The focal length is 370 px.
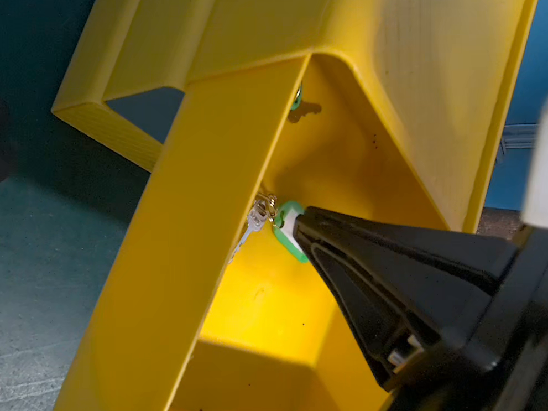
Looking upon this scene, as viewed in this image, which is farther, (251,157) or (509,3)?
(509,3)

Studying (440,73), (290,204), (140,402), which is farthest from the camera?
(290,204)

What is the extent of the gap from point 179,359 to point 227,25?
0.108 meters

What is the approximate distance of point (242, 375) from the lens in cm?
20.9

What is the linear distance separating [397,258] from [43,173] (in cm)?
23.1

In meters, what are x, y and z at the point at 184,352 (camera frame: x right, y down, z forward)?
(-0.025, 0.038, 0.098)

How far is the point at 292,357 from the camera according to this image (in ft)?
0.793

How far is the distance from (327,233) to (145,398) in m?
0.091

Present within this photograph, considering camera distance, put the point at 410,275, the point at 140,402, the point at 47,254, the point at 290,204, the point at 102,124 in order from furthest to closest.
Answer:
the point at 47,254 → the point at 102,124 → the point at 290,204 → the point at 410,275 → the point at 140,402

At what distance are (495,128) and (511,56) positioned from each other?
4.5 centimetres

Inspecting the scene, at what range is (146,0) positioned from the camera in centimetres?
19.7

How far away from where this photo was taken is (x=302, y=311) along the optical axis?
0.242 meters

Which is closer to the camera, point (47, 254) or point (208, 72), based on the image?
point (208, 72)

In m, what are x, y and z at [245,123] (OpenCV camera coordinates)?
(-0.009, -0.023, 0.114)

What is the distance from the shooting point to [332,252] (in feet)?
0.515

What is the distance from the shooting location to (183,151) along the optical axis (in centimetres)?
12.9

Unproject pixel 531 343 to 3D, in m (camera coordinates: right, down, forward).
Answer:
(0.077, 0.039, 0.119)

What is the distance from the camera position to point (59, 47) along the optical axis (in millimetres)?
243

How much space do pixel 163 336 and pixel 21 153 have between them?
0.642ft

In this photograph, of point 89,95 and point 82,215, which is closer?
point 89,95

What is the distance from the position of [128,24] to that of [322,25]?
0.472 feet

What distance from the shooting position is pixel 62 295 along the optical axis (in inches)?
10.13

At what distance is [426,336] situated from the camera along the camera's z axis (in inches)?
4.98
